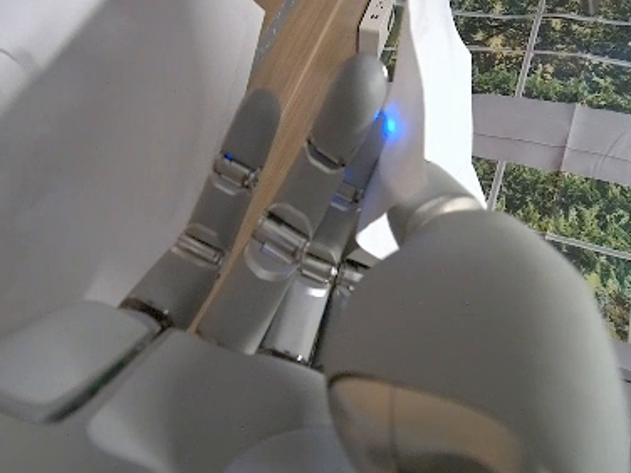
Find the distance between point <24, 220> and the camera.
about 19 cm
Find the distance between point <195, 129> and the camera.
about 32 cm
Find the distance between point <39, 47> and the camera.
about 19 cm
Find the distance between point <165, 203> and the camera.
about 29 cm
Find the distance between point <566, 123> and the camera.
about 62 cm
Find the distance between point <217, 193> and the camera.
about 12 cm
